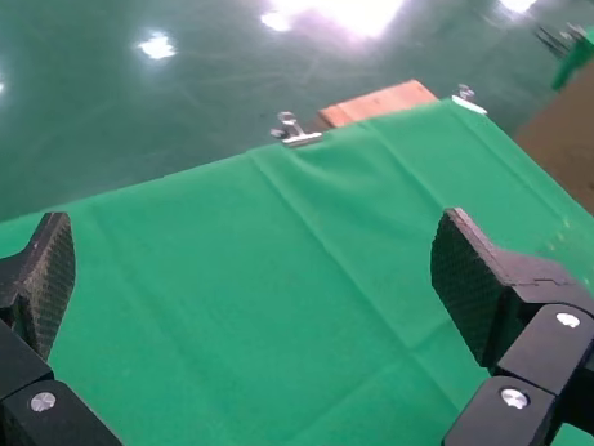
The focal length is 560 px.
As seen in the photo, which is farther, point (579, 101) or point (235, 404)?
point (579, 101)

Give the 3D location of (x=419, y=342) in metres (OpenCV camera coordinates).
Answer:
(0.149, 0.149, 0.738)

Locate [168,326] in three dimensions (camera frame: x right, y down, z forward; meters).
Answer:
(-0.135, 0.107, 0.573)

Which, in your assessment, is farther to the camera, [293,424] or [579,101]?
[579,101]

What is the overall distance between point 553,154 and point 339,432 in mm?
1554

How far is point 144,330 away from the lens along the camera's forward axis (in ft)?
1.83

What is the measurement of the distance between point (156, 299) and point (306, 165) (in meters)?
0.35

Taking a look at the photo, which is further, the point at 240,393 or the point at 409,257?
the point at 409,257

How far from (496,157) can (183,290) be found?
2.454 ft

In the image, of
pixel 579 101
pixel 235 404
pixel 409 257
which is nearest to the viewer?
pixel 235 404

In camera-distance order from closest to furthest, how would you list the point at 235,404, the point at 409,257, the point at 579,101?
1. the point at 235,404
2. the point at 409,257
3. the point at 579,101

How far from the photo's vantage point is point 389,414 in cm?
65.2

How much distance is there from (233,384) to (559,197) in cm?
83.2

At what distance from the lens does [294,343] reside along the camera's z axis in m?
0.64

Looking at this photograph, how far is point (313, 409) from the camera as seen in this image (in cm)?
60.3

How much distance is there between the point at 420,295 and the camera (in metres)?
0.79

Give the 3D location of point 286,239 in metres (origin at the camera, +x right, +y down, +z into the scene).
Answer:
(-0.016, 0.020, 0.727)

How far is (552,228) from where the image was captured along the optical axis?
3.489 ft

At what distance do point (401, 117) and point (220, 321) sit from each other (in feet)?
1.99

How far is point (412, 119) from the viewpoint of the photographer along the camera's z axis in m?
1.07

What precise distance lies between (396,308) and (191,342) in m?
0.29

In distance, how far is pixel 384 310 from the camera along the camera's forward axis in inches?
29.18

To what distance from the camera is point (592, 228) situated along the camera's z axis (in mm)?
1133
